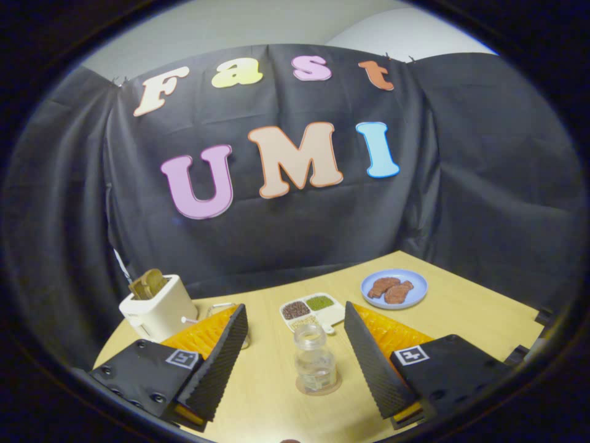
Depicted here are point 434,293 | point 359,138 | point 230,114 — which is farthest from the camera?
point 359,138

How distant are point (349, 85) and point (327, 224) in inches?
32.90

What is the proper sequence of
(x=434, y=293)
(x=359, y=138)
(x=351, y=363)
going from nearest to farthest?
1. (x=351, y=363)
2. (x=434, y=293)
3. (x=359, y=138)

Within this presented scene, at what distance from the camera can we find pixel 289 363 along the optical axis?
29.6 centimetres

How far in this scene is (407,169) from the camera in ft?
2.874

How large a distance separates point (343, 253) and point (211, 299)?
21.50 inches

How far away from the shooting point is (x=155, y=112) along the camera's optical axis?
1.869 feet

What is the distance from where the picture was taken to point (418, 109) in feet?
2.924

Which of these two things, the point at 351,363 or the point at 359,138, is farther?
the point at 359,138

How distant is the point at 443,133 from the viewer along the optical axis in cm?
90.4

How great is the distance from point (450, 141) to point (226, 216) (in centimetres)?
134.1

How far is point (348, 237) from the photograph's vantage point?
2.641 ft

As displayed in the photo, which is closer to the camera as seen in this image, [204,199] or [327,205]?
[204,199]

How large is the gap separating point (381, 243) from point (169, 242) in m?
0.882

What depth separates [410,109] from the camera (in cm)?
89.8

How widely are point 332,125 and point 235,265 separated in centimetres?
75.9

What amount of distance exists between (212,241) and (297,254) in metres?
0.326

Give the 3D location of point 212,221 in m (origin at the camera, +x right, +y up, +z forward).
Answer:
(-0.296, 0.001, 0.680)

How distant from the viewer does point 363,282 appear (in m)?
0.516

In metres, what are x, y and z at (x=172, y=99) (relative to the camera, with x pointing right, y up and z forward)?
(-0.530, 0.609, 0.582)

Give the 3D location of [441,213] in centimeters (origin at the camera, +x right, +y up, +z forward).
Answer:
(89.8, 6.9, 100.2)

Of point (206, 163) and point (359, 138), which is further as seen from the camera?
point (359, 138)

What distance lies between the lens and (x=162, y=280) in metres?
0.392
